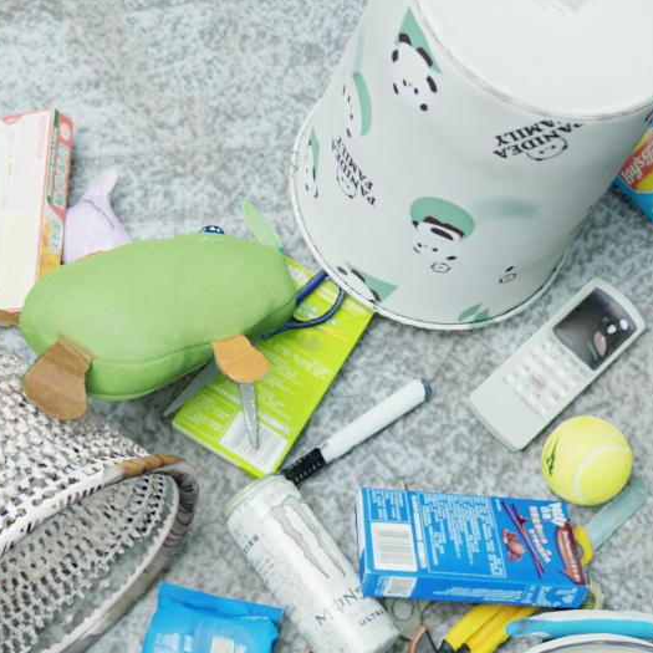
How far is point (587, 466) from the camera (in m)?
0.808
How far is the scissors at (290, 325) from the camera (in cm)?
83.9
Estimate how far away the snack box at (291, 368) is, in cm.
85.5
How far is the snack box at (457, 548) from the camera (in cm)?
80.9
